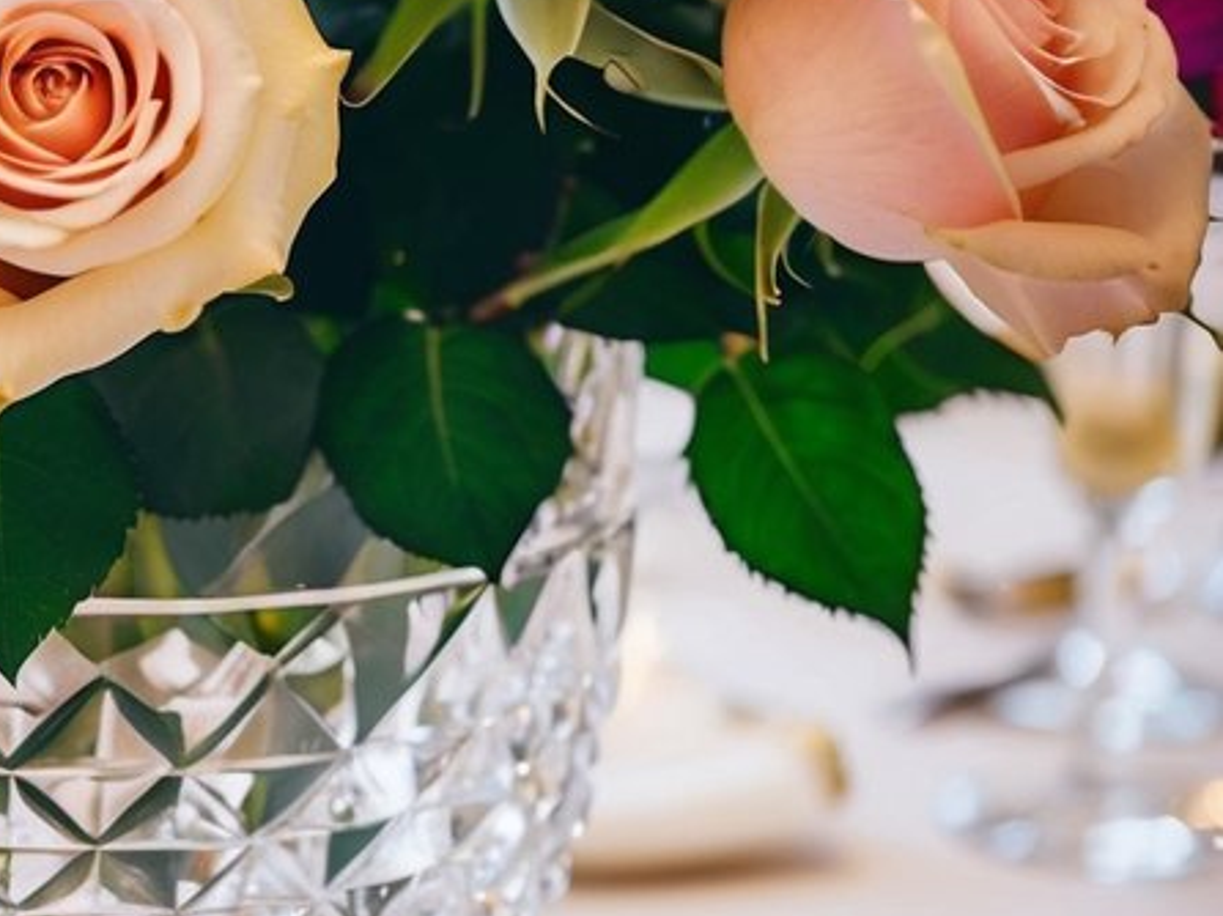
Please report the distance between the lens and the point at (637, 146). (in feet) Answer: 3.5
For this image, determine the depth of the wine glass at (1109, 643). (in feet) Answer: 4.6
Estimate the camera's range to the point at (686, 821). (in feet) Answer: 4.4
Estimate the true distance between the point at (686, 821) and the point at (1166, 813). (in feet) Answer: 0.4
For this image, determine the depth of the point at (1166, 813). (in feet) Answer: 4.5
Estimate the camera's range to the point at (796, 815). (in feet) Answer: 4.4
